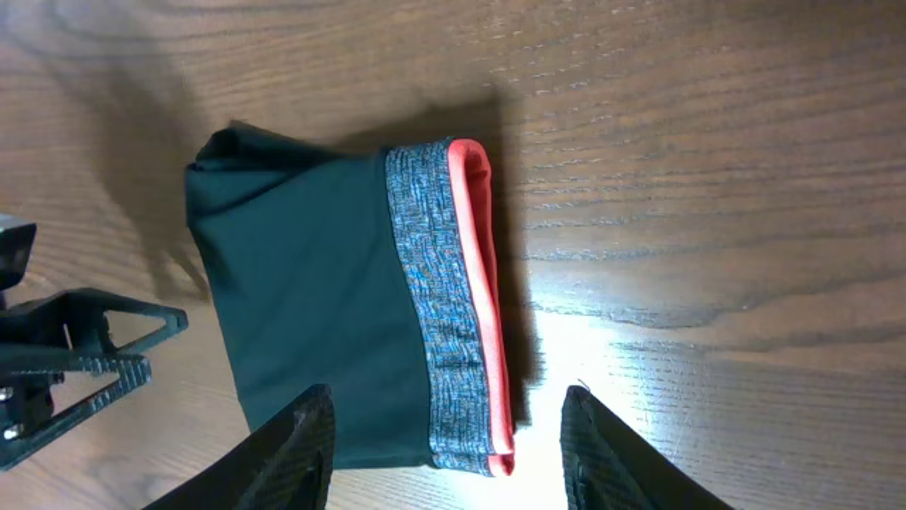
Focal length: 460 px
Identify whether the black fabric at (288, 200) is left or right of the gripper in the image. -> Left
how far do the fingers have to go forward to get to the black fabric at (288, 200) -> About 7.4 inches
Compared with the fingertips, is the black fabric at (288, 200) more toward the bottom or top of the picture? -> Top
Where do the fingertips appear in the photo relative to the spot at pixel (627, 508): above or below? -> Above
